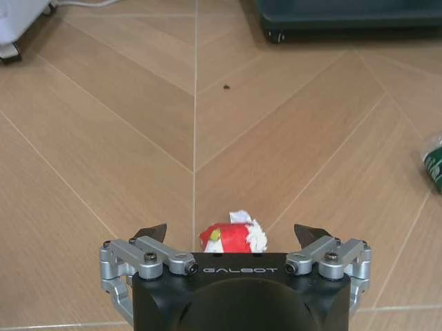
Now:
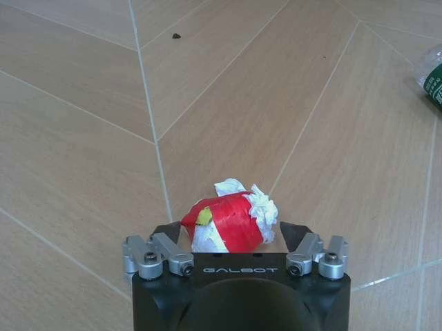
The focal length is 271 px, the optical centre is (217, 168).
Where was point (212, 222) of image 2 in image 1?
[219, 239]
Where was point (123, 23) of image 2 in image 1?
[188, 69]
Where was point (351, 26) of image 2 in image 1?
[377, 97]
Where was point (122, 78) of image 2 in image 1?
[179, 116]
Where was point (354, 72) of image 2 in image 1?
[367, 140]
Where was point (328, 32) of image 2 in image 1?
[355, 99]
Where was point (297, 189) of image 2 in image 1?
[292, 228]
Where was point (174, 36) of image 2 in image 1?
[224, 87]
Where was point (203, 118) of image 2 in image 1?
[233, 159]
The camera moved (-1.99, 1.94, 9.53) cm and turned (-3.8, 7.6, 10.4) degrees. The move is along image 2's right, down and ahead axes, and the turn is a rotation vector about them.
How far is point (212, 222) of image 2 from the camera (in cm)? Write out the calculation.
In image 1: (219, 239)
Lens distortion: small
Corrected for the turn = (219, 239) rotated by (3.8, -7.6, -10.4) degrees = (194, 222)
Parallax in x = 194 - 212 = -18 px
Pixels from centre = 194 - 217 = -23 px
Depth = (focal length * move right - pixels from centre * move ahead) / parallax = (271 * (-1.99) - (-23) * 9.53) / (-18) = (-539.29 - (-219.19)) / (-18) = -320.1 / (-18) = 17.8 cm
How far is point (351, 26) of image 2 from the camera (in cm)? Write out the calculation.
In image 1: (377, 97)
Lens distortion: small
Corrected for the turn = (377, 97) rotated by (3.8, -7.6, -10.4) degrees = (319, 59)
Parallax in y = 59 - 26 = 33 px
Pixels from centre = 59 - 168 = -109 px
Depth = (focal length * move down - pixels from centre * move ahead) / parallax = (271 * 1.94 - (-109) * 9.53) / 33 = (525.74 - (-1038.77)) / 33 = 1564.51 / 33 = 47.4 cm
